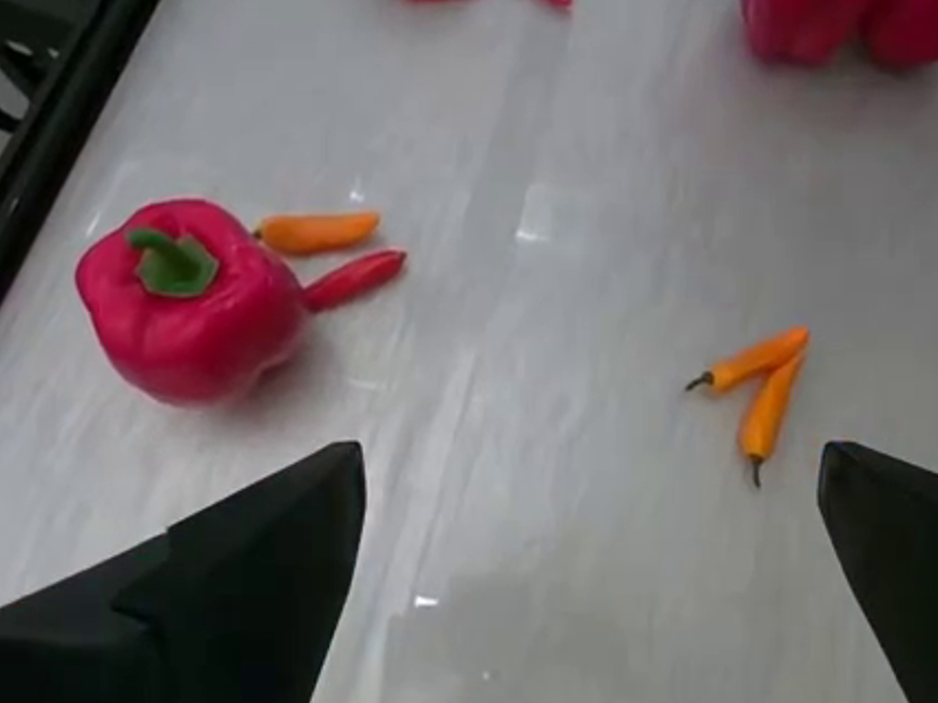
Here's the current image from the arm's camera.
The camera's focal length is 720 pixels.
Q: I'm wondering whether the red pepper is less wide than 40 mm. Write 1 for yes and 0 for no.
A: 0
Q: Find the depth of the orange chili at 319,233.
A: ~337 mm.
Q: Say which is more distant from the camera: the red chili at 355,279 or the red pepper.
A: The red chili.
